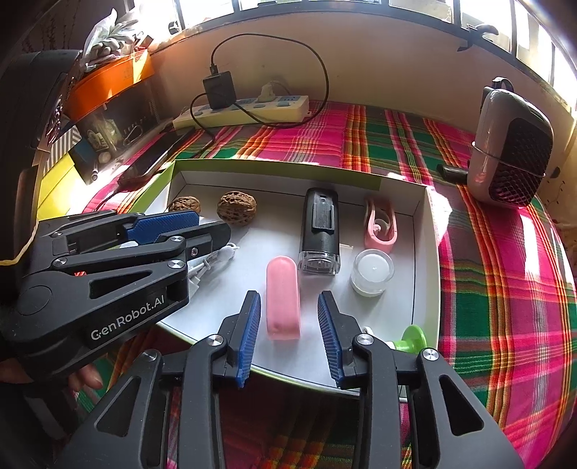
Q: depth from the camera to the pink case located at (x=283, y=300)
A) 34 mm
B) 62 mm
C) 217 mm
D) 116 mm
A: D
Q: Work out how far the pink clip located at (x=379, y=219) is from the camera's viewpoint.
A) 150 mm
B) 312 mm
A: A
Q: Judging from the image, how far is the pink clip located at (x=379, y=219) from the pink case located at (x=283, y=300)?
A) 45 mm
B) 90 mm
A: B
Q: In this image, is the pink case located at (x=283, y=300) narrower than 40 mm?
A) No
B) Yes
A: B
